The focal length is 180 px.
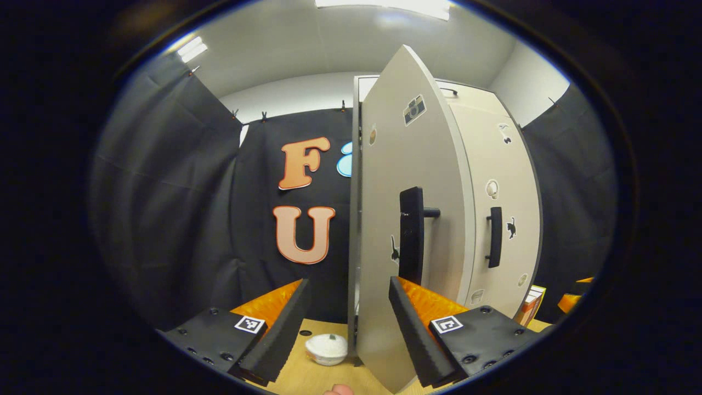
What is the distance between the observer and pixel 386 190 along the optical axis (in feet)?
0.919

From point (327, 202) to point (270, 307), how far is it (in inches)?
31.16

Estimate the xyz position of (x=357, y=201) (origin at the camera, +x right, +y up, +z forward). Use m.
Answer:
(0.016, -0.003, 0.365)

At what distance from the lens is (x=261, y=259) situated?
87.8cm

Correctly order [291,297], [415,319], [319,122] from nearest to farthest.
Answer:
[415,319], [291,297], [319,122]

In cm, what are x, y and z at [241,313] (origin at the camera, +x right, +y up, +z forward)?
(-6.5, -7.7, 6.8)

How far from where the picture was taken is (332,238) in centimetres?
84.1

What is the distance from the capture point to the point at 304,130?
0.979 meters

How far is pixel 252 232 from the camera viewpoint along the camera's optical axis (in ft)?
2.837

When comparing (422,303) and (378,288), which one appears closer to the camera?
(422,303)

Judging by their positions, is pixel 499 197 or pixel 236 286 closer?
pixel 499 197

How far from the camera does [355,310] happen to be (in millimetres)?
338

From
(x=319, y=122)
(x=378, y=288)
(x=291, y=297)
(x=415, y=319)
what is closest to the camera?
(x=415, y=319)

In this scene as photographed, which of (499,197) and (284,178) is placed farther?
(284,178)

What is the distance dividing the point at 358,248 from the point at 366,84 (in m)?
0.546

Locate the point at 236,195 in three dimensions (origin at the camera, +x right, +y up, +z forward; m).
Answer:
(-0.632, 0.031, 0.837)

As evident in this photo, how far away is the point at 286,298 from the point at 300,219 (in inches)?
31.05

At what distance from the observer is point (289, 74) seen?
152.5 cm

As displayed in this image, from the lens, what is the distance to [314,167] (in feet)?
2.980

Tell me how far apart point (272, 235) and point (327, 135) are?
0.708m

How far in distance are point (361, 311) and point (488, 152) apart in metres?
0.533

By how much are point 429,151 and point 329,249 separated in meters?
0.763

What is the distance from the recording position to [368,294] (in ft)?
0.987
